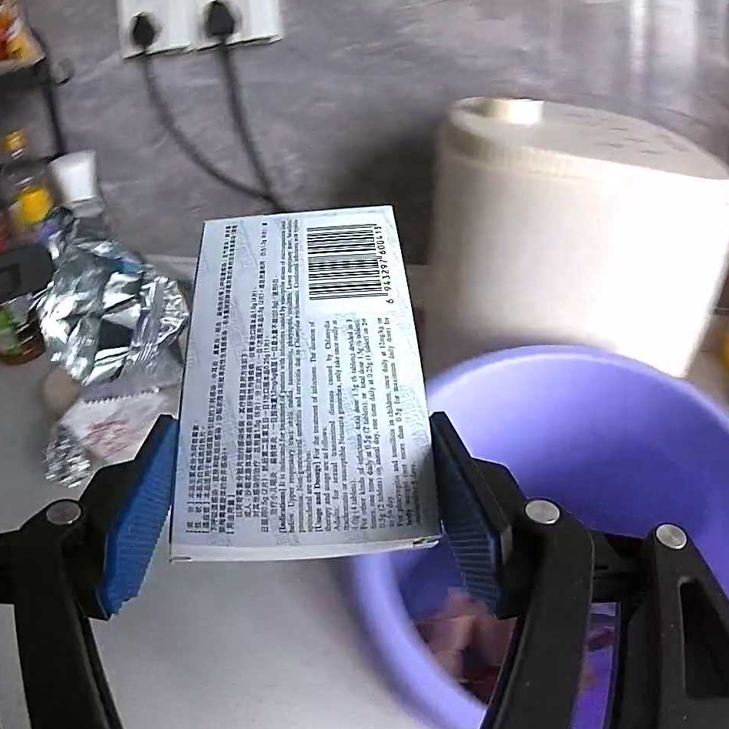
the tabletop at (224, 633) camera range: 246 mm
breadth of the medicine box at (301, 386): 61 mm
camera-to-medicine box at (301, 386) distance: 116 mm
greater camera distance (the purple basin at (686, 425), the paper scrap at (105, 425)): the paper scrap
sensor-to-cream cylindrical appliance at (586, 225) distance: 201 mm
